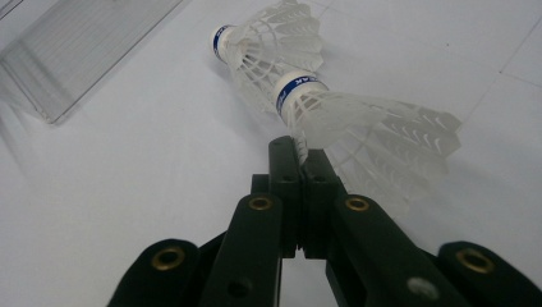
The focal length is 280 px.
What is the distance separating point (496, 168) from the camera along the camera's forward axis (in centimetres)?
13.8

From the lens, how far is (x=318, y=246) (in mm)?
81

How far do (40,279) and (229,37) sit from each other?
0.651 ft

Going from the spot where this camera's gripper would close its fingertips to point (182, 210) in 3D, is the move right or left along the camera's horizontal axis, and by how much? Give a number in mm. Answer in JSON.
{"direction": "left", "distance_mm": 64}

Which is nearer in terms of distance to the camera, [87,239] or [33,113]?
[87,239]

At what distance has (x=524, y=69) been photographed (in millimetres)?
154

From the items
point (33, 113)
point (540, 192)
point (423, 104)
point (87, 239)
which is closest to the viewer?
point (540, 192)

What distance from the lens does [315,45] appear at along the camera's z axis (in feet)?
0.58

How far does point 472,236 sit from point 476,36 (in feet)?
0.40

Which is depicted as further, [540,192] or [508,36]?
[508,36]

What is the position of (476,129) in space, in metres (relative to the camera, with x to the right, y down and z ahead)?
(0.110, -0.013, 0.148)

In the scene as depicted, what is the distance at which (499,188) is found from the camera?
134 millimetres

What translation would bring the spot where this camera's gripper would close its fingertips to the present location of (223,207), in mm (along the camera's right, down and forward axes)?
(-37, 26, 54)

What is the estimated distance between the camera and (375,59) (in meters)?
0.18

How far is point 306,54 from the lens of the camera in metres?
0.18

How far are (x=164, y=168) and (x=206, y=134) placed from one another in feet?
0.12

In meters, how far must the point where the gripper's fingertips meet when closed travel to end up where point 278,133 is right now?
0.07

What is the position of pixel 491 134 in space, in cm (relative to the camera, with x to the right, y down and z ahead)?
(11.6, -1.0, 14.5)

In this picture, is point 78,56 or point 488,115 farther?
point 78,56

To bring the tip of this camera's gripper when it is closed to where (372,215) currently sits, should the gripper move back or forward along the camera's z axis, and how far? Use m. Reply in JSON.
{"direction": "back", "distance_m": 0.044}

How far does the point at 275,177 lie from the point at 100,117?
0.20 m

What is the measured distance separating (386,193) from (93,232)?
0.18 metres

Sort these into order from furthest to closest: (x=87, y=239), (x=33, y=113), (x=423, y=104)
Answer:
1. (x=33, y=113)
2. (x=87, y=239)
3. (x=423, y=104)

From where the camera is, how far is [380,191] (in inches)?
5.06

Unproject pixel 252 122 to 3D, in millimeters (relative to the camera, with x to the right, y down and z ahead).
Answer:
(-12, -21, 185)

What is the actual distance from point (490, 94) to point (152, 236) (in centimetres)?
21.3

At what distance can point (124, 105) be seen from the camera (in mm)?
222
